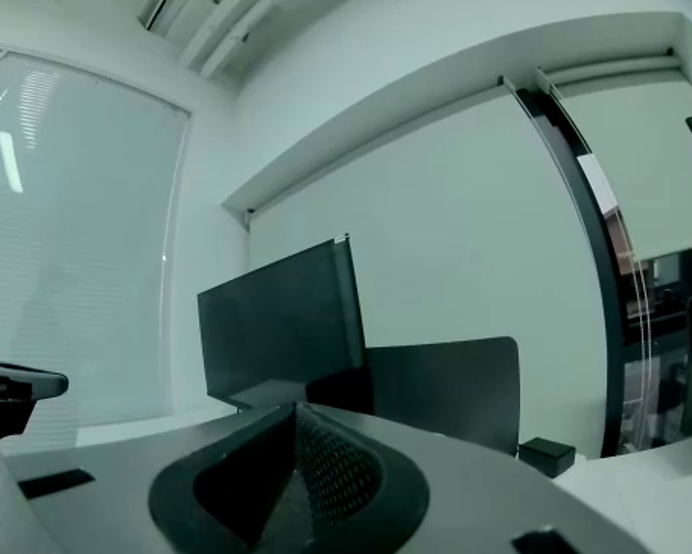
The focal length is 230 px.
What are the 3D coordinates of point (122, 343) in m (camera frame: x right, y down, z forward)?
(-0.821, 0.238, 0.583)

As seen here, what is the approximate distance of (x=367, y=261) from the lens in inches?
30.34

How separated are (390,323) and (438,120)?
2.275ft

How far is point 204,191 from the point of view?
1.023 meters

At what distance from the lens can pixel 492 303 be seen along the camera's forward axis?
56.1 centimetres

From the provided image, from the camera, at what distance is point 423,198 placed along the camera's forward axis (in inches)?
27.65

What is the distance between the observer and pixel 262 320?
0.491m

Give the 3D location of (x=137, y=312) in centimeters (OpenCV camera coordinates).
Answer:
(-80.5, 12.9, 66.3)

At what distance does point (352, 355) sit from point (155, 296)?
87.0 cm

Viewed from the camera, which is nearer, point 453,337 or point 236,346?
point 236,346

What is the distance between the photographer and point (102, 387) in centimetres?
47.3

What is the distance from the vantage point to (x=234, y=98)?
4.369 ft

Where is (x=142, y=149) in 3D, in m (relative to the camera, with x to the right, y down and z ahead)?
(-0.943, -0.651, 0.772)

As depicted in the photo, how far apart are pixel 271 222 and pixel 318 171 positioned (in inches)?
13.20

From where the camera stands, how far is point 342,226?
0.844 metres

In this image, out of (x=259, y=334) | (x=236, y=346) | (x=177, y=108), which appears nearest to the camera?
(x=259, y=334)

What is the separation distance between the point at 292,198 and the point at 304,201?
88mm

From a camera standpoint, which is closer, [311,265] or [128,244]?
[311,265]

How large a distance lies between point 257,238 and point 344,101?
735 millimetres

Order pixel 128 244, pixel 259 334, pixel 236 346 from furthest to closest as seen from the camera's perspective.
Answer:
pixel 128 244 > pixel 236 346 > pixel 259 334

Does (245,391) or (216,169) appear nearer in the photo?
(245,391)

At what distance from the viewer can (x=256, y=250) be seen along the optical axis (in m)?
1.101

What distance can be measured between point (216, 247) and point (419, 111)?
1042 mm
